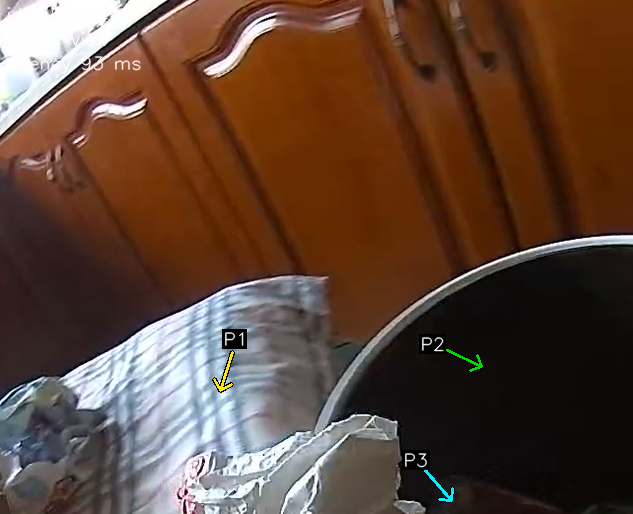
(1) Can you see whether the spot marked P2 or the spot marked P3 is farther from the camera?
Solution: the spot marked P2
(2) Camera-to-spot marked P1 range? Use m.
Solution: 0.318 m
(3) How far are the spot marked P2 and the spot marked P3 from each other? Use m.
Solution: 0.080 m
